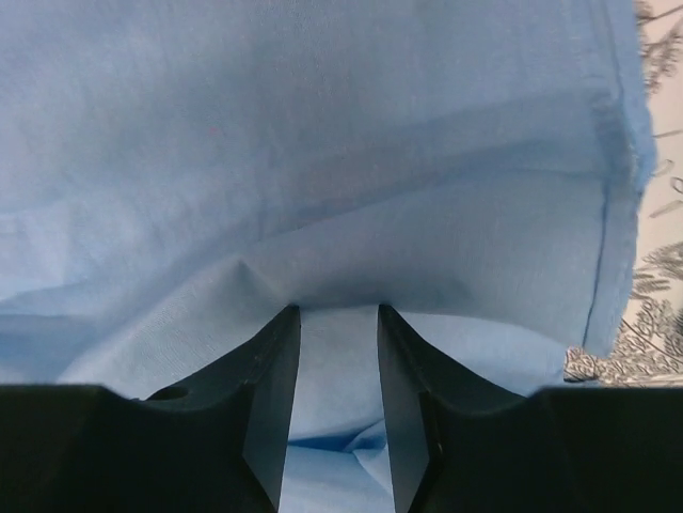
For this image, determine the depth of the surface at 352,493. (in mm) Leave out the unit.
193

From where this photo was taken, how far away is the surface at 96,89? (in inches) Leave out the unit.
4.9

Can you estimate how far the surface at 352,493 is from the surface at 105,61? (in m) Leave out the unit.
0.195

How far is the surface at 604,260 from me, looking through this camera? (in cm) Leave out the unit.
14.7

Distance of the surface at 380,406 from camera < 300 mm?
yep

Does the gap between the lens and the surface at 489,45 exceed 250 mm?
nope

